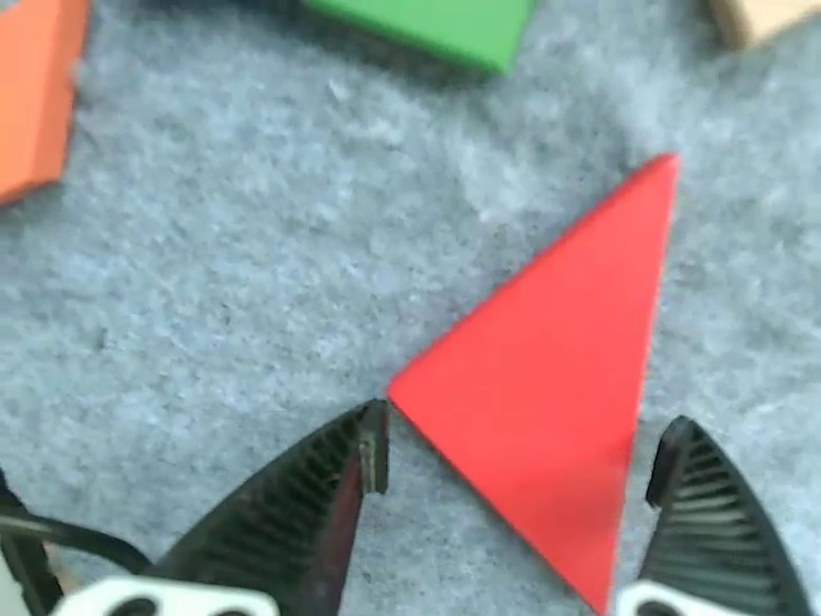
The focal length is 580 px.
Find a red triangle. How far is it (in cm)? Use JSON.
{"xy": [526, 397], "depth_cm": 11.2}
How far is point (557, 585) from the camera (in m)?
0.133
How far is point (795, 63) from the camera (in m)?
0.096
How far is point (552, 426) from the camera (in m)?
0.113
